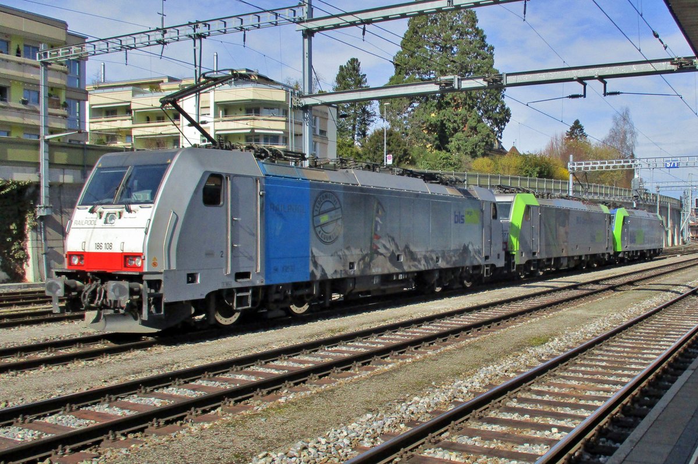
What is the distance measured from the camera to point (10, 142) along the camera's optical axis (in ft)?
75.2

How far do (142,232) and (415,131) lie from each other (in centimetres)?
5675

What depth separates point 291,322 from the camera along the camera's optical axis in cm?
1351

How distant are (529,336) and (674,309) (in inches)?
261

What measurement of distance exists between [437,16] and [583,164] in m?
23.4

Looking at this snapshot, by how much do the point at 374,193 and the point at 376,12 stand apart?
4.84 metres

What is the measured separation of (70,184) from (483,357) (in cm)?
1946

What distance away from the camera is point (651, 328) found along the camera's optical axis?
13188mm

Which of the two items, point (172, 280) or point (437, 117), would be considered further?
point (437, 117)

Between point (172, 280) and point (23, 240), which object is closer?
point (172, 280)

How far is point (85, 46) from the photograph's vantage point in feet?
63.1

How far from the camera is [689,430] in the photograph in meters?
5.95

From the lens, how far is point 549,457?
17.6 ft

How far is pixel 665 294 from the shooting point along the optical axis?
19953 millimetres

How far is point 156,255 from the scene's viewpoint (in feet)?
33.6

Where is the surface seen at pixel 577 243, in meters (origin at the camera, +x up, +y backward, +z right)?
(-0.53, -29.31, 10.71)

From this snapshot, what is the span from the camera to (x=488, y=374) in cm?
896

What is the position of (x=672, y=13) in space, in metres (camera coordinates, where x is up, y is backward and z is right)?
(3.18, -9.09, 4.70)

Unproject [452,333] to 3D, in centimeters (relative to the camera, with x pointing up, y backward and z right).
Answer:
(-195, -1204, 200)

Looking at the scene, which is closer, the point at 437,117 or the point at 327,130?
the point at 327,130

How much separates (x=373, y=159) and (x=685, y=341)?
51.6 metres

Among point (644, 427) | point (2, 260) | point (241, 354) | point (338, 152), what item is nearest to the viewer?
point (644, 427)

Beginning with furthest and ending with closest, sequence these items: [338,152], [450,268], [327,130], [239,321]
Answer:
1. [338,152]
2. [327,130]
3. [450,268]
4. [239,321]
